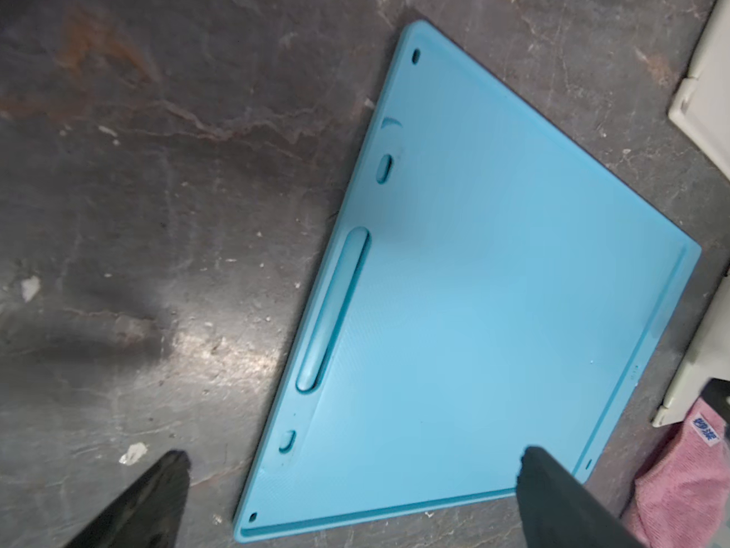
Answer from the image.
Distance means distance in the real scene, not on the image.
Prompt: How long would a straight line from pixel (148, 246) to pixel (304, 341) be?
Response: 0.060 metres

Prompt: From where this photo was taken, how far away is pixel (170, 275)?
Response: 0.108 metres

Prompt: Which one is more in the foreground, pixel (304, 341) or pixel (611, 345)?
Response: Pixel (304, 341)

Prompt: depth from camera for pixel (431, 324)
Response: 0.169 metres

